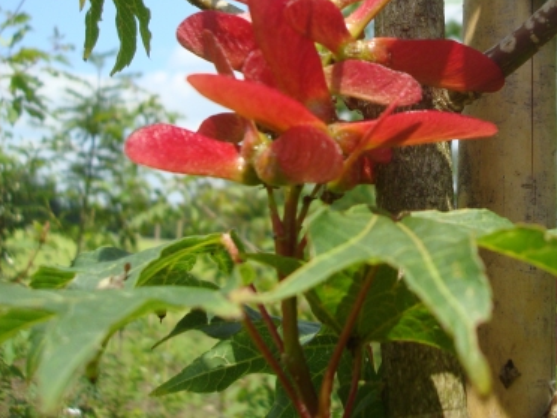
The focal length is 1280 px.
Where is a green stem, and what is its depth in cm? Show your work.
Pixel: (292, 309)
Edges: (289, 189), (310, 414)
Span in pixels = sqrt((310 - 289)^2 + (414 - 189)^2) = 226 px
Real span ≈ 3.3 cm
Depth = focal length * real span / span in pixels = 1280 * 3.3 / 226 = 18.7 cm
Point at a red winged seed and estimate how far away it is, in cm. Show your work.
Pixel: (411, 129)
Edges: (331, 134), (493, 125)
Span in pixels = sqrt((493 - 331)^2 + (134 - 125)^2) = 162 px
Real span ≈ 2.3 cm
Depth = focal length * real span / span in pixels = 1280 * 2.3 / 162 = 18.2 cm
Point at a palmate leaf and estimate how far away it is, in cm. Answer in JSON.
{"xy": [461, 271], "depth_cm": 15.6}
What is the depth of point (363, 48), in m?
0.192
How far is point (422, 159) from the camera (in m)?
0.217
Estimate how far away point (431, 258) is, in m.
0.160
